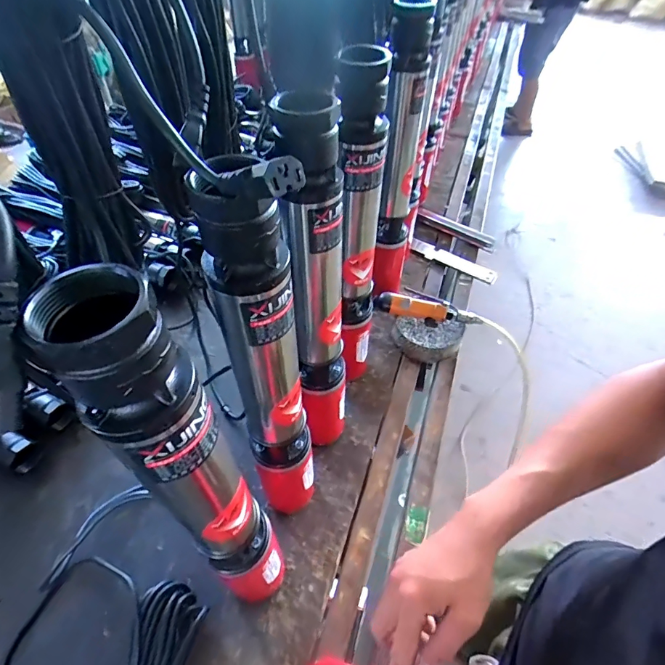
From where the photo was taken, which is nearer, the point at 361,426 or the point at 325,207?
the point at 325,207

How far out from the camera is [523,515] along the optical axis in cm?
38.5

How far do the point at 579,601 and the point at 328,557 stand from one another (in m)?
0.320

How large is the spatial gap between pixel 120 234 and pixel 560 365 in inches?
77.19

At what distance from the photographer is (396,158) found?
2.185ft

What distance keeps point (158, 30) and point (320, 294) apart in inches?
10.94

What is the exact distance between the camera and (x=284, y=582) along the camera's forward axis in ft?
1.903

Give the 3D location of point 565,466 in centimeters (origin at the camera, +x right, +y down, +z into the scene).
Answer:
(21.6, 12.4, 38.8)

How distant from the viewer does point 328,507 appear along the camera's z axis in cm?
65.0

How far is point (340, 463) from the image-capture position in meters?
0.698

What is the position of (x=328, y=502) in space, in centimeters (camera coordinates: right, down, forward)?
(-0.6, 26.7, 65.4)

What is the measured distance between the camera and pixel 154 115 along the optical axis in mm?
232

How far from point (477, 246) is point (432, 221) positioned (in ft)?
0.474

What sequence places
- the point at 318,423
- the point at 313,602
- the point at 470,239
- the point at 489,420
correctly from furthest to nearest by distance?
the point at 489,420 → the point at 470,239 → the point at 318,423 → the point at 313,602

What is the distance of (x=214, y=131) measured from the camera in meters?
0.496

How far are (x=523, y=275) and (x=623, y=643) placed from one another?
2.263m

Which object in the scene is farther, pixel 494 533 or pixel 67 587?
pixel 67 587

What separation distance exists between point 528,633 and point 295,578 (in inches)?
11.77

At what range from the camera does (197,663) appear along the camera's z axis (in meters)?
0.522

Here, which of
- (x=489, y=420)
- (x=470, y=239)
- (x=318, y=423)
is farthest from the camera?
(x=489, y=420)

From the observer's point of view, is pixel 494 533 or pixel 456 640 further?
pixel 494 533

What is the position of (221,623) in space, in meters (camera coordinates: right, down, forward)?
(-0.145, 0.381, 0.543)

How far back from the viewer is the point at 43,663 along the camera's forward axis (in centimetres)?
52.4
